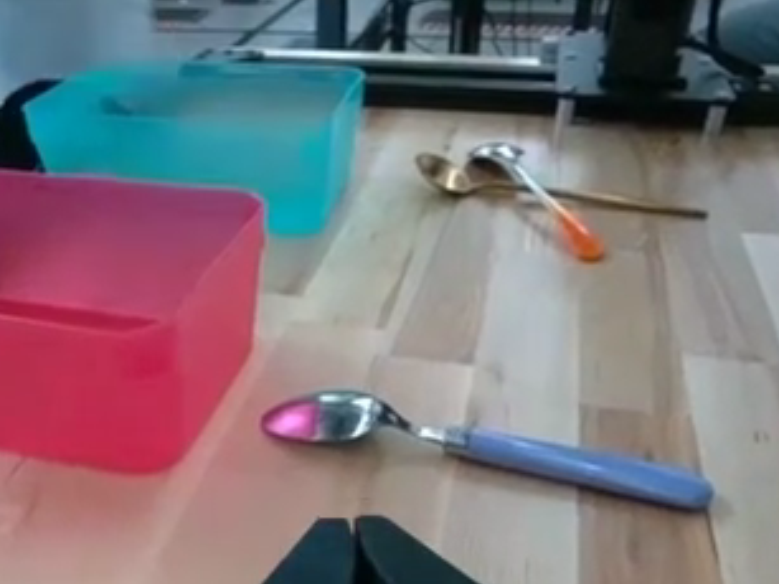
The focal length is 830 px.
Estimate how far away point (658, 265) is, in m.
0.434
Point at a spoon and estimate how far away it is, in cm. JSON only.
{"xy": [333, 417], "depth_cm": 32.2}
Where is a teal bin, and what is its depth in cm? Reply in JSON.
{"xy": [214, 125], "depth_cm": 45.1}
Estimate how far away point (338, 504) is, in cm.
29.3
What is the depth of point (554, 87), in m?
0.649
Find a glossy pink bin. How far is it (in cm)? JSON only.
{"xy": [72, 288], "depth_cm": 40.5}
